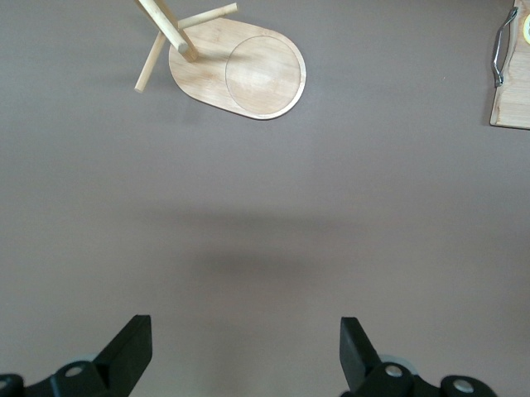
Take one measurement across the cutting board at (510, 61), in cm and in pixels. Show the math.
Actual size ≈ 15.7 cm
Opposite edges: (510, 24), (510, 126)
Size in pixels = 126 − 24 = 102 px
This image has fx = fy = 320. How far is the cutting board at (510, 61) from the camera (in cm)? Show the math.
Distance = focal length × actual size ÷ size in pixels = 320 × 15.7 ÷ 102 = 49.3 cm
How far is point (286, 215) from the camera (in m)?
0.554
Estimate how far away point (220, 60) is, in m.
0.499
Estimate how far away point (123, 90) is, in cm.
51.5
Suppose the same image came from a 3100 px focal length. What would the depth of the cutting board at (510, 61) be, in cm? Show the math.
Distance = focal length × actual size ÷ size in pixels = 3100 × 15.7 ÷ 102 = 477.2 cm
